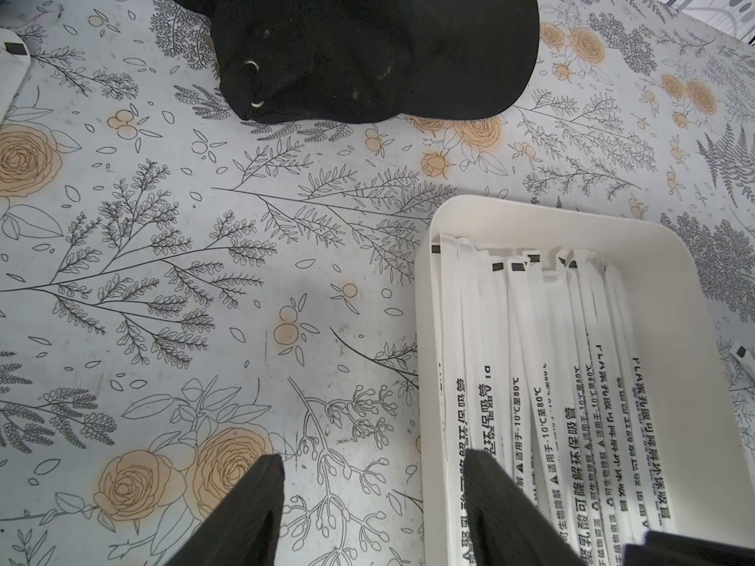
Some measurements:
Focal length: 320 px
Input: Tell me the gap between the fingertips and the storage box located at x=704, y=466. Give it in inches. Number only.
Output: 9.0
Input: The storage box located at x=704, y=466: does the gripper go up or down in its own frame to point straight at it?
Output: down
